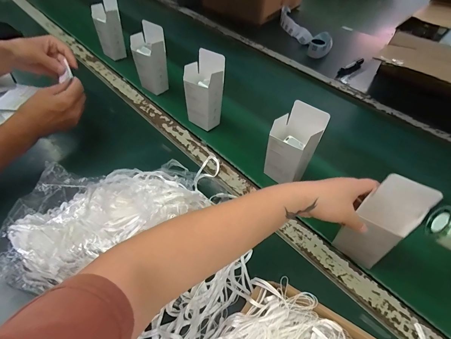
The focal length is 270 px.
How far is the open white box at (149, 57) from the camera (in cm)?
64.0
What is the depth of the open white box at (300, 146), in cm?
45.9
